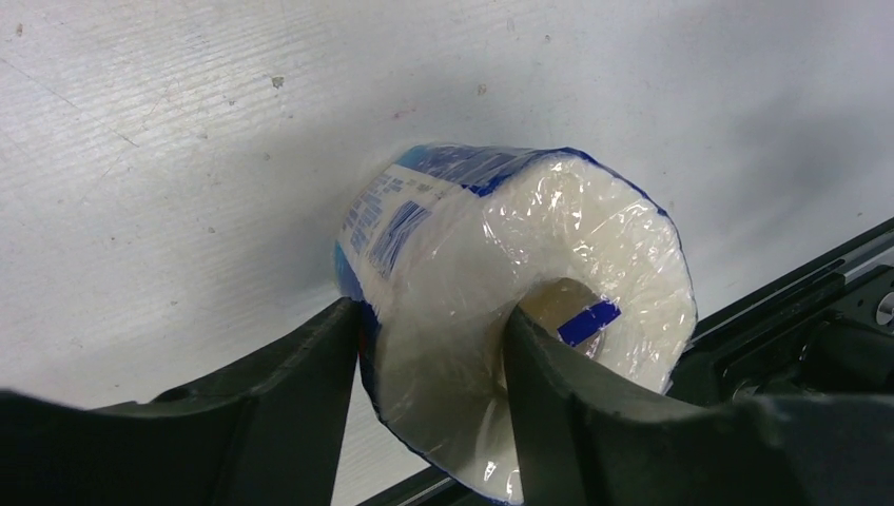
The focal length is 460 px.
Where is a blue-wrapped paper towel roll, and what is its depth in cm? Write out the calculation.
Position in the image: (485, 229)
Edge pixels: (373, 399), (638, 189)
Size in pixels = sqrt((638 - 373)^2 + (399 - 189)^2) = 338 px
Actual size: about 9.4 cm
Distance from the camera = focal length * actual size / size in pixels = 460 * 9.4 / 338 = 12.8 cm
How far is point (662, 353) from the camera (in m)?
0.143
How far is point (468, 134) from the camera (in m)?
0.225
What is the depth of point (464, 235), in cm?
11.6
